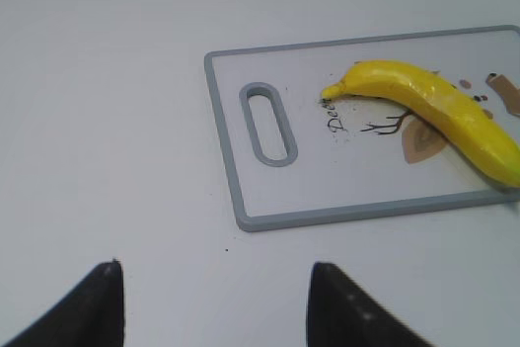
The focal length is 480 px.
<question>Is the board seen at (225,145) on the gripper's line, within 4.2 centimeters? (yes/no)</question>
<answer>no</answer>
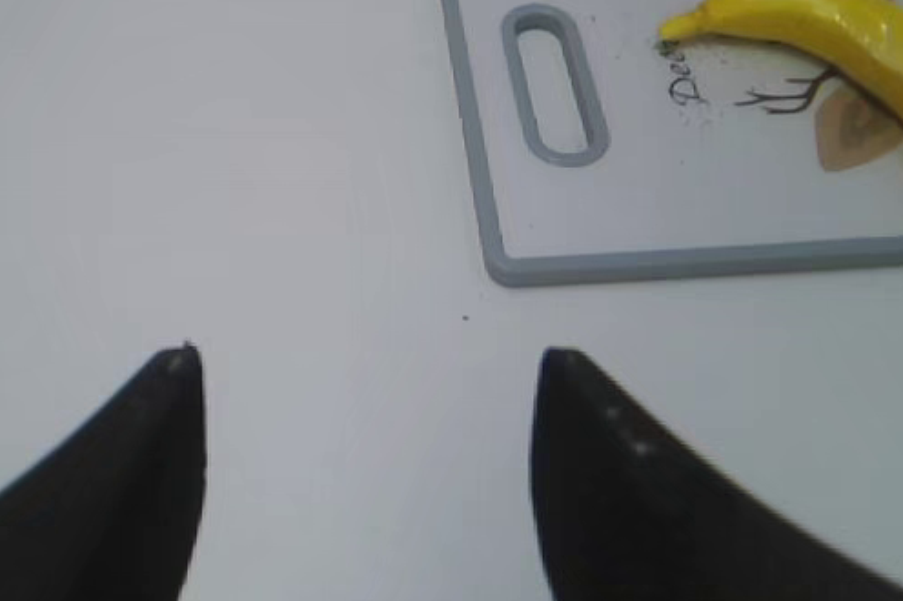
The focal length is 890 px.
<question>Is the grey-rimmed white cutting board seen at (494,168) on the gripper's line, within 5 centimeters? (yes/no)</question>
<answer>no</answer>
